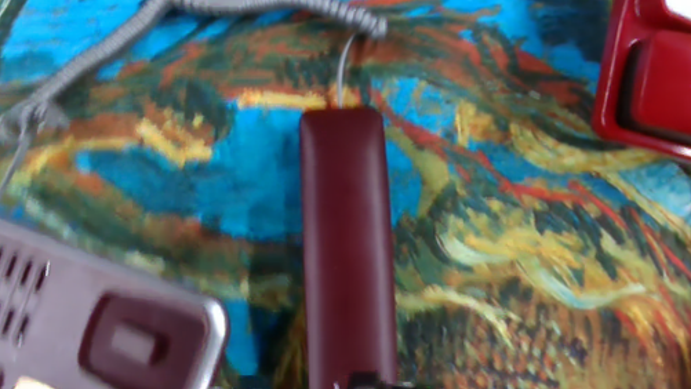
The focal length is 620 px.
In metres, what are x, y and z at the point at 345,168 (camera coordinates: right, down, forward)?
(0.000, -0.014, 0.333)

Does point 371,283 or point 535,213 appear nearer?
point 371,283

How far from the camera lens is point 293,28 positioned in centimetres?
37.0

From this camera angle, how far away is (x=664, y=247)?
371 millimetres

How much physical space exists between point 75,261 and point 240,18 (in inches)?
6.61

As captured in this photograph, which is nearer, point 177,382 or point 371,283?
point 177,382

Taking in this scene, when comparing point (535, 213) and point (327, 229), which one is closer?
point (327, 229)

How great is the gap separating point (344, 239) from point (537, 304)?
123 mm

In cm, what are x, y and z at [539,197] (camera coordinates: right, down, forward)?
(11.3, 0.2, 36.9)

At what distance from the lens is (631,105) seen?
1.029 ft

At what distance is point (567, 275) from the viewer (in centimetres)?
36.5

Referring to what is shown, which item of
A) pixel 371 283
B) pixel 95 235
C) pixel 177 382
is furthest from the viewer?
pixel 95 235

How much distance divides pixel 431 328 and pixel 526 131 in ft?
0.418

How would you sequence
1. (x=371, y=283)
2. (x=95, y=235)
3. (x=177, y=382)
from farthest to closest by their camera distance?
(x=95, y=235), (x=371, y=283), (x=177, y=382)

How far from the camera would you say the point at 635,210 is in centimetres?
37.0

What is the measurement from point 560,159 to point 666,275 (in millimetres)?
90

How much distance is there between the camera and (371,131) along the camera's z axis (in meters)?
0.341

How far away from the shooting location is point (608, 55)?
0.329 m

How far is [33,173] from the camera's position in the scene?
35.0 cm

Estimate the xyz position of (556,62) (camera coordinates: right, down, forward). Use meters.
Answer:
(0.123, -0.077, 0.378)

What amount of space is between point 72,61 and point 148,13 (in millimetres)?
51

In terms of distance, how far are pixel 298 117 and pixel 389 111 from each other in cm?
5.3

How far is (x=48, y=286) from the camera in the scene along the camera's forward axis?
0.299m
